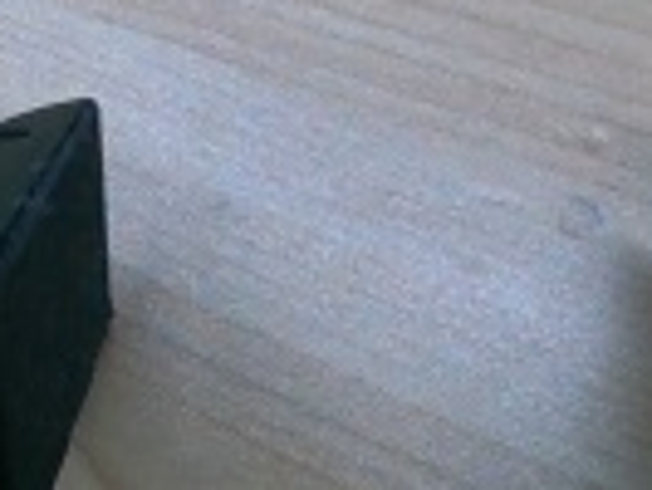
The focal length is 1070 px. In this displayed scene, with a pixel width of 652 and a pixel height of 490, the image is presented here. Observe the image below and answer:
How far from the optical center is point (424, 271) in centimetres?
11.2

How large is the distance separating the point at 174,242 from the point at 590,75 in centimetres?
5.1

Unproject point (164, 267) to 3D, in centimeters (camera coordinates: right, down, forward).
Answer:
(-1.7, 0.2, 11.2)

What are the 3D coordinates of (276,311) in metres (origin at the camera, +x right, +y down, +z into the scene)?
(-0.005, 0.007, 0.110)

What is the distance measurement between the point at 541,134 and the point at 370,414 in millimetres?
37

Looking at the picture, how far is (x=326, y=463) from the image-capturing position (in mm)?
104

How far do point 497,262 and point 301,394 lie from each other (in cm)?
2.5

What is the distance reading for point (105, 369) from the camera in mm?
108

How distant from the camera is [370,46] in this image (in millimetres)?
123

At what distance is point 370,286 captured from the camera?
0.11m

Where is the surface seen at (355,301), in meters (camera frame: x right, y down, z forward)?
(0.003, 0.006, 0.111)

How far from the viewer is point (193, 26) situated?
4.88 inches

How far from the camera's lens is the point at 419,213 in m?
0.12

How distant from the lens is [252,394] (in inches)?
4.21

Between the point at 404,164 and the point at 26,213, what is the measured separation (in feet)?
0.17

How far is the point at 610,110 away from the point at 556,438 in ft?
0.13

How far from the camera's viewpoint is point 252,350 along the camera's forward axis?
10.9 centimetres
